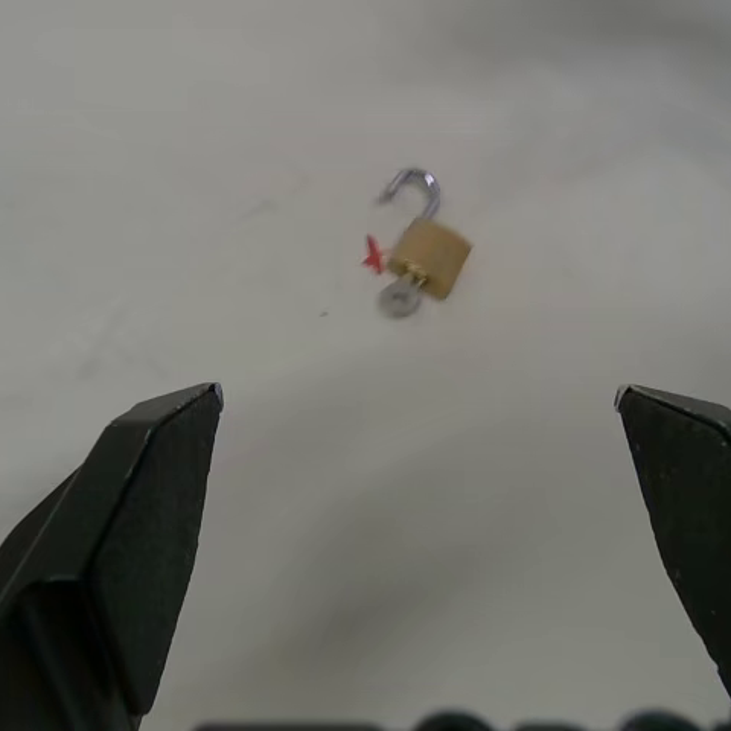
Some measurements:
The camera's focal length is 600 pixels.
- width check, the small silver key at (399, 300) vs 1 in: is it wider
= No.
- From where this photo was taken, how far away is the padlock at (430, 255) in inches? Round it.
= 8
